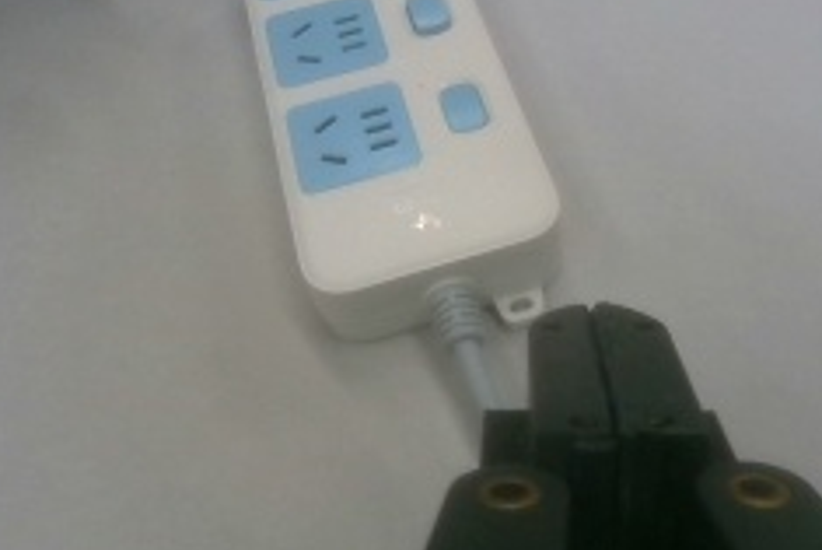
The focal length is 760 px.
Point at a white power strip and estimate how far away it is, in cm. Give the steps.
Location: (417, 190)
Opposite edges: (277, 144), (512, 91)
Apparent size = sqrt((512 - 277)^2 + (144 - 91)^2) = 241 px
Real size ≈ 6.9 cm
Depth = focal length * real size / apparent size = 760 * 6.9 / 241 = 21.8 cm
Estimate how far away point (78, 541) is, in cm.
19.2
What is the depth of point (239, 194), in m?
0.24
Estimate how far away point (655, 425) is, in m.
0.08
